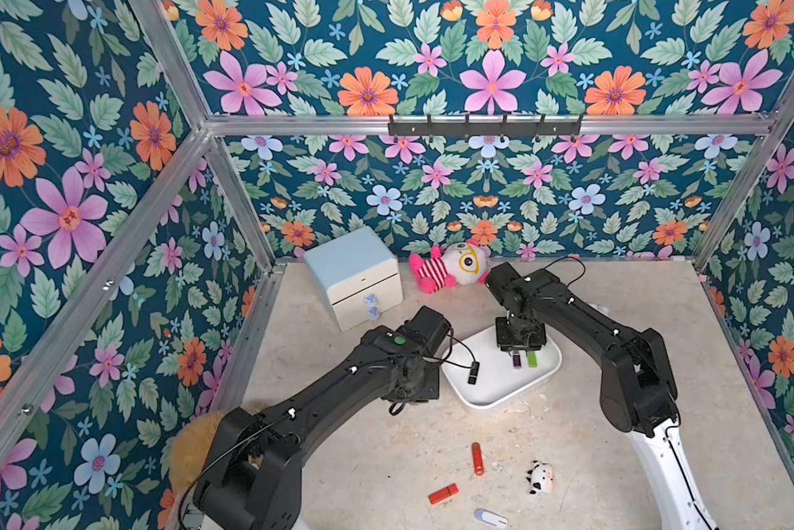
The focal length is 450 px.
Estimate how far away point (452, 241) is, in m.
1.214
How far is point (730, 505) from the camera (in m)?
0.837
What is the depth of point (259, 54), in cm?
85.9
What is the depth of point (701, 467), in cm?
87.8
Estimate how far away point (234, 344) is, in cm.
111.4
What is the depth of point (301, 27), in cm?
81.6
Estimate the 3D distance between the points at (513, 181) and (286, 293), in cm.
64.0
